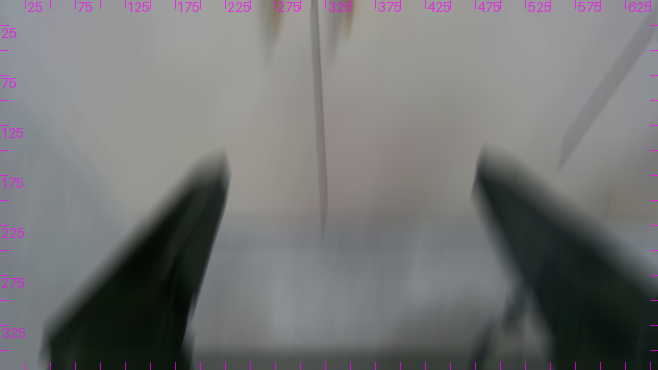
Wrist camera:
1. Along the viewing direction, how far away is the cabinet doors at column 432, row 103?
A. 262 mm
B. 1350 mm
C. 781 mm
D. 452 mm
D.
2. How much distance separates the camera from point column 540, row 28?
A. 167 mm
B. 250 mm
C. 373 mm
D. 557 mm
C.
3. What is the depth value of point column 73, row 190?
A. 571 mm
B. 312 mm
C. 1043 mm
A.
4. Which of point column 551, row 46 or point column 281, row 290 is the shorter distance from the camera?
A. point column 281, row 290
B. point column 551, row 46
B.
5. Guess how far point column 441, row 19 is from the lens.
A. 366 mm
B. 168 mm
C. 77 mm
A.
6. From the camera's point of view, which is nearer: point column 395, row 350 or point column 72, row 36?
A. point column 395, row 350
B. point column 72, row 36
B.
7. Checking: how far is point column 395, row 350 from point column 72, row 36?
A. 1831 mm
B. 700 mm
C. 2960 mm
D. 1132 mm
B.
